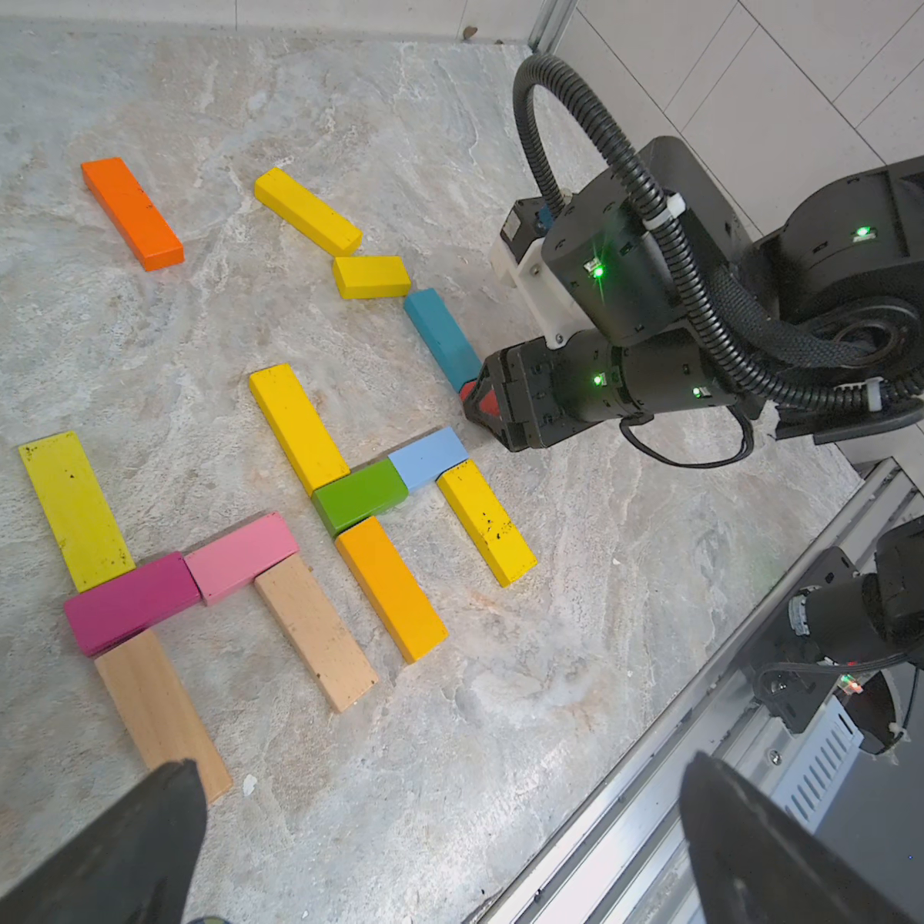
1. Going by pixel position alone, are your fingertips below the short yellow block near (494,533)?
yes
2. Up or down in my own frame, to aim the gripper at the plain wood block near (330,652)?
down
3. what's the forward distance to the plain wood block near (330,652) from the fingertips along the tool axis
approximately 16.6 centimetres
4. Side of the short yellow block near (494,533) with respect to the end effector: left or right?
right
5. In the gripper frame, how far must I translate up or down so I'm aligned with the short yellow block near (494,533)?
down by 11.1 centimetres
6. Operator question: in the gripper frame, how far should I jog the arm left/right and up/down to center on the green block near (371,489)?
left by 5.1 centimetres, down by 7.5 centimetres
